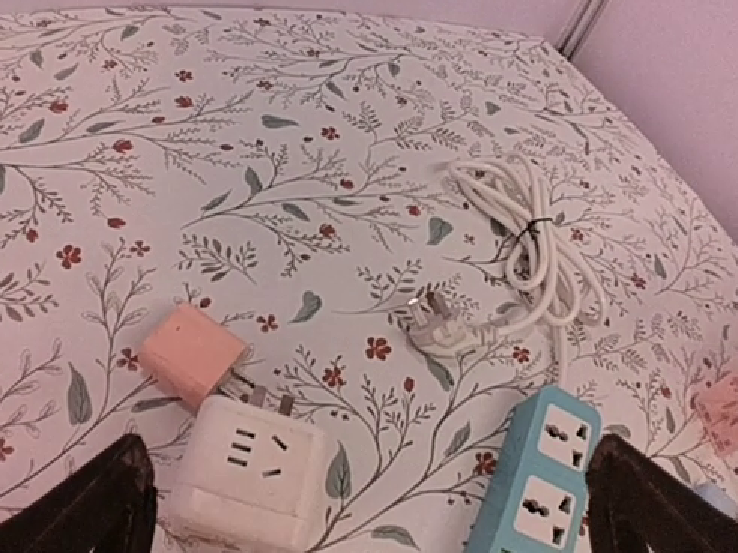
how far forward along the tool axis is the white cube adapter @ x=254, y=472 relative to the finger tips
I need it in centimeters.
5.8 centimeters.

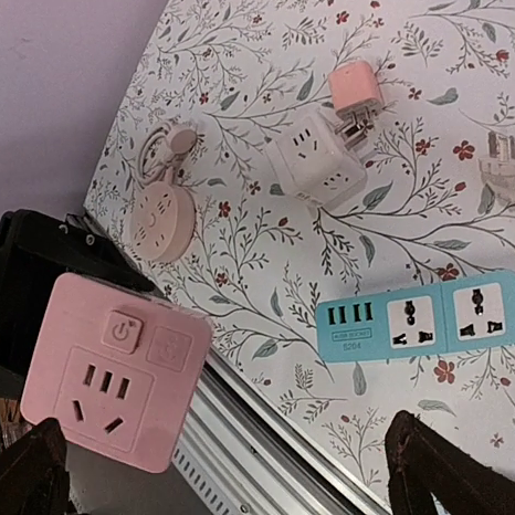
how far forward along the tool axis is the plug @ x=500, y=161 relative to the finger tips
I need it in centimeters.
14.1 centimeters.

